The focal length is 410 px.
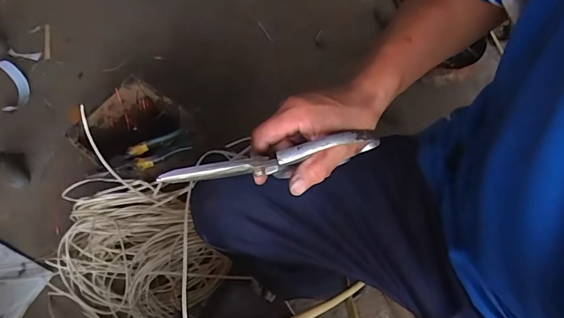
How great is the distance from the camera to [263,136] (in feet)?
1.18

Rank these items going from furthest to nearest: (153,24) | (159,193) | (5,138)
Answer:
1. (153,24)
2. (5,138)
3. (159,193)

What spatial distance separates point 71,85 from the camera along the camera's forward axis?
1236 millimetres

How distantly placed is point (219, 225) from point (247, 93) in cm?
77.6

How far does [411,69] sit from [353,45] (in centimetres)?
78.3

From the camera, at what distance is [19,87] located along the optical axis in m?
1.17

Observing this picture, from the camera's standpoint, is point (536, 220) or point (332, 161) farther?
point (332, 161)

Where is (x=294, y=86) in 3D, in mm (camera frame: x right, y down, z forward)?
(34, -205, 1148)

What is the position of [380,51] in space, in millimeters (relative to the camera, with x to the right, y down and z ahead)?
(94, -102, 390)

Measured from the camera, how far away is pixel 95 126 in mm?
848

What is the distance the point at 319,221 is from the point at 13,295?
31.49 inches

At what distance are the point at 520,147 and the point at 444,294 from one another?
234 millimetres

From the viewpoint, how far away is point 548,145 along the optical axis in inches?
11.10

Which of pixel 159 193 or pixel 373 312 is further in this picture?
pixel 373 312

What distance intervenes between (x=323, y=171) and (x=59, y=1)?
1.41 m

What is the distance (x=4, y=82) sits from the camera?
1.16 m

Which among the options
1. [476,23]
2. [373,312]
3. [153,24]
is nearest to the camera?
[476,23]

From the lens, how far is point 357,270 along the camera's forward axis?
49.4 centimetres

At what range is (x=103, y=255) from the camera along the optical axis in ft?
2.83

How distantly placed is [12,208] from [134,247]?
0.35m

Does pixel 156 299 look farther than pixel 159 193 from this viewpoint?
Yes

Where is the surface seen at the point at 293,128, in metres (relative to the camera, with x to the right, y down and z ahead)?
(0.010, -0.027, 0.361)

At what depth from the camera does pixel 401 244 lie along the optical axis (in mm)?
496
